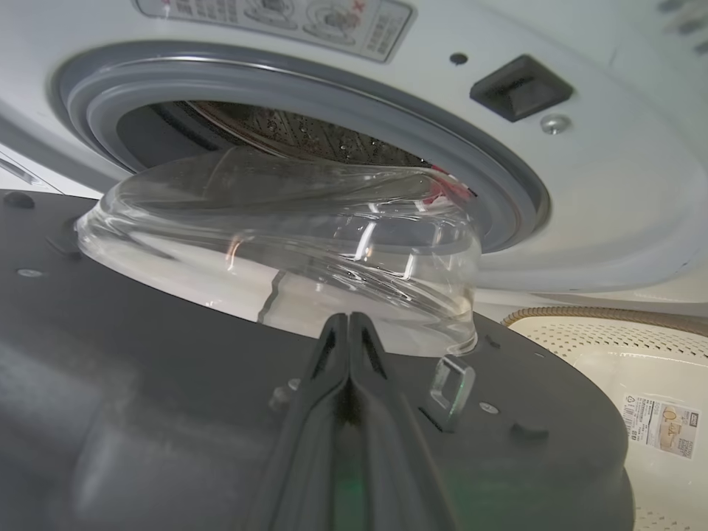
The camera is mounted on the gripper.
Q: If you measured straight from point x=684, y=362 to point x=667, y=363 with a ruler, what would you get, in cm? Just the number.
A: 2.0
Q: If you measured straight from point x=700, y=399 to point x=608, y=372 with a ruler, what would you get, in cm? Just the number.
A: 11.5
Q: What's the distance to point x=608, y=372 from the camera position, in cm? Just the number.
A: 43.4
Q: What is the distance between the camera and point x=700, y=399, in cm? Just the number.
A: 42.4
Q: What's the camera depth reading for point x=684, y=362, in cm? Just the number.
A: 43.5
